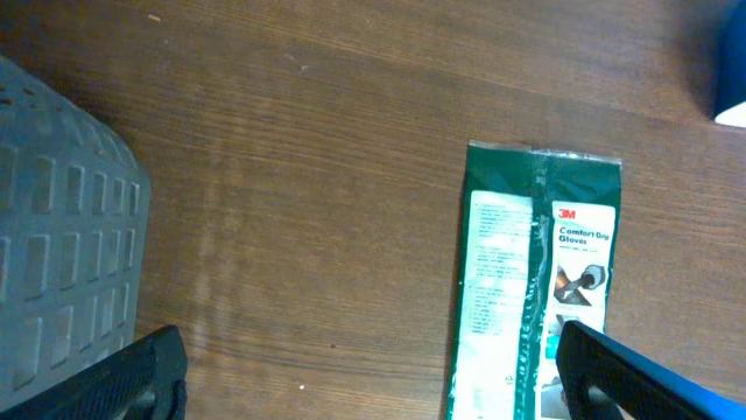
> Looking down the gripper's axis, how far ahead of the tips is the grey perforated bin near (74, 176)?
Approx. 115 millimeters.
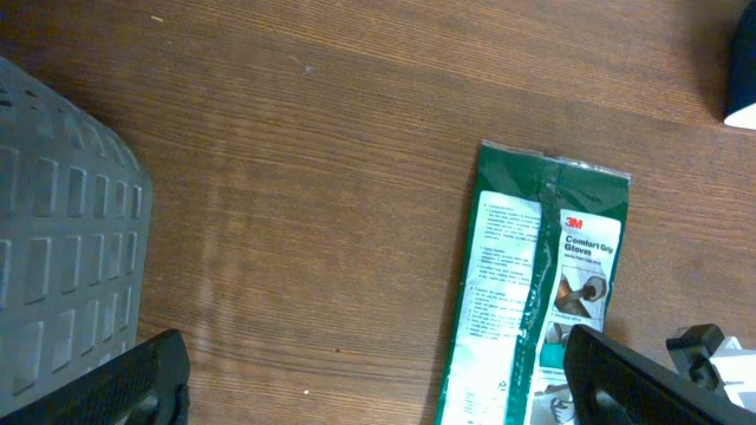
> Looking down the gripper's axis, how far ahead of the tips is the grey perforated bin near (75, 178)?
Approx. 115 millimeters.
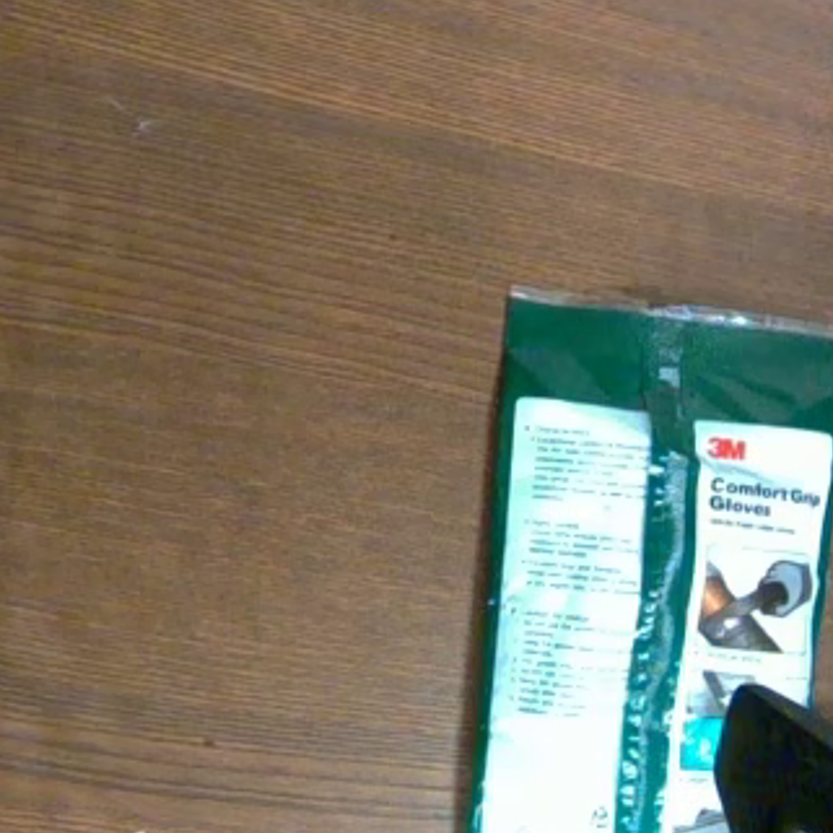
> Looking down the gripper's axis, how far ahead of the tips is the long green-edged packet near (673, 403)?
Approx. 229 millimeters.
